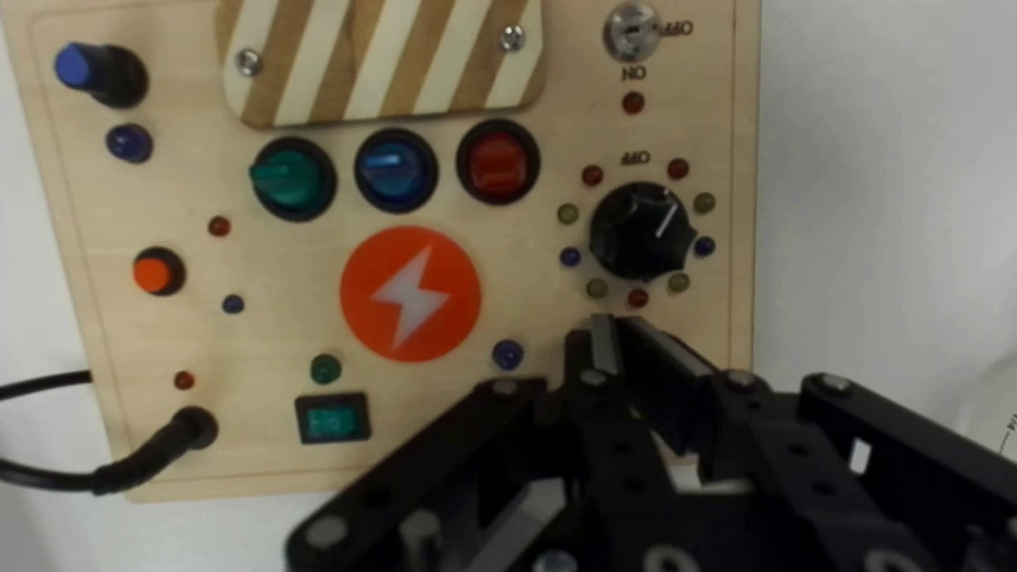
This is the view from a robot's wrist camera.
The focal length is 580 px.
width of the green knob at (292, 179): 0.9 in.
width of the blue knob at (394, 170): 0.9 in.
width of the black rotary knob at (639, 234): 1.0 in.
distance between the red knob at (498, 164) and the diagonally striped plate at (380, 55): 1.6 in.
